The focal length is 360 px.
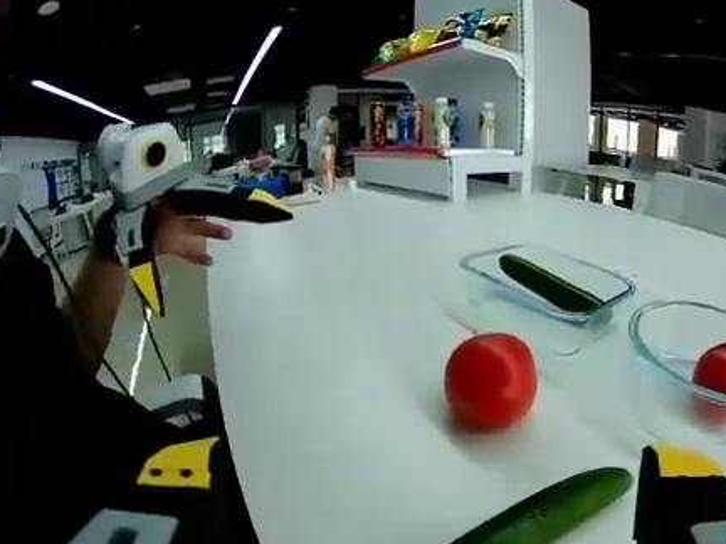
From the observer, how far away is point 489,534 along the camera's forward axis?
134 millimetres

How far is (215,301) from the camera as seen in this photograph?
528 millimetres

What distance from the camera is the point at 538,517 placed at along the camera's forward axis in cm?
13.5

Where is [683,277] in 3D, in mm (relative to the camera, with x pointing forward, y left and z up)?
(428, -547, -7)

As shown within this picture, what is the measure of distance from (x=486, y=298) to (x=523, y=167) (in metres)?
0.92

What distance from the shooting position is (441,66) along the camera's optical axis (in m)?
1.18

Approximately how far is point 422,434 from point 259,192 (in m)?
0.27

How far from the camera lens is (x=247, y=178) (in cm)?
138.1

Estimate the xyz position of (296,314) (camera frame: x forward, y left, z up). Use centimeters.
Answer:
(46.1, 8.9, -5.6)

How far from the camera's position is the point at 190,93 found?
19.503 feet

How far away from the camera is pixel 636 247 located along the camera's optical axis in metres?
0.59

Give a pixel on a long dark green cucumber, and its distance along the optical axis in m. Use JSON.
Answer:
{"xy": [511, 539], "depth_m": 0.128}

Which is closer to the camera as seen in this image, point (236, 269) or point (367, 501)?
point (367, 501)

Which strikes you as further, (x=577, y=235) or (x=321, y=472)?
(x=577, y=235)

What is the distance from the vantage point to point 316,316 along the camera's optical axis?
0.45 metres

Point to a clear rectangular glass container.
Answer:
(547, 284)

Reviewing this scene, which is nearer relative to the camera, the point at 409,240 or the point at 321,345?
the point at 321,345

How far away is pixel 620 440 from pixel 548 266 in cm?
27.9

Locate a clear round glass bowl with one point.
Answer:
[706, 380]

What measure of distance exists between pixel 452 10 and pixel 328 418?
1658mm
